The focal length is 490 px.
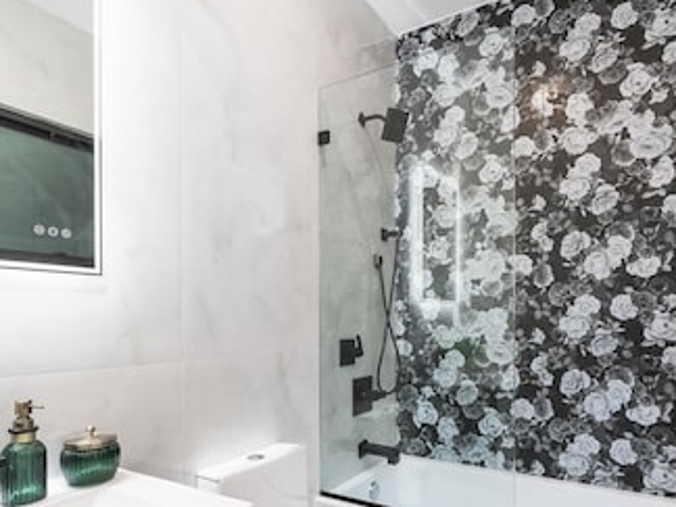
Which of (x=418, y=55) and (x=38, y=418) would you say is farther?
(x=418, y=55)

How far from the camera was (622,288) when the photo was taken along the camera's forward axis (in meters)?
2.08

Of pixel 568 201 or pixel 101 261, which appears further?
pixel 568 201

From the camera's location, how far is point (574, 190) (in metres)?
2.25

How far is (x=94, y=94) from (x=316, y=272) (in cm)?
99

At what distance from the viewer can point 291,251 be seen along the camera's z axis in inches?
74.2

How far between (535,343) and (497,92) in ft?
3.71

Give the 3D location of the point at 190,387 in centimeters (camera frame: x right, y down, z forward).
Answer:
(-43, 40, 143)

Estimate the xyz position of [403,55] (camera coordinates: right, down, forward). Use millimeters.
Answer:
(357, -1004, 2728)

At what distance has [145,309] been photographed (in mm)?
1341

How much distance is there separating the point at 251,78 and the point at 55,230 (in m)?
0.87

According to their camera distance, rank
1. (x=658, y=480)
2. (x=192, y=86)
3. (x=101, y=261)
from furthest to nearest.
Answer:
1. (x=658, y=480)
2. (x=192, y=86)
3. (x=101, y=261)

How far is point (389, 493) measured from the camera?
6.52 feet

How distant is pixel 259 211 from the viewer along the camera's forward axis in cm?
176

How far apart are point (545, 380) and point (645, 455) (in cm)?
50

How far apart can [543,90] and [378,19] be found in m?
0.88

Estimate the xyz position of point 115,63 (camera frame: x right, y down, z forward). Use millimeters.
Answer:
(-556, -465, 1368)

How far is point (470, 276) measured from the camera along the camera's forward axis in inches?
81.7

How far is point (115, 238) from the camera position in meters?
1.31

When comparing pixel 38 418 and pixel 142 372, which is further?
pixel 142 372

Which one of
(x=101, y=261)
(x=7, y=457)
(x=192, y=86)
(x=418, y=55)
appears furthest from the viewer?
(x=418, y=55)

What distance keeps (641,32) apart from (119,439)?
2514mm

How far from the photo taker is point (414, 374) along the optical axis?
2.23 metres
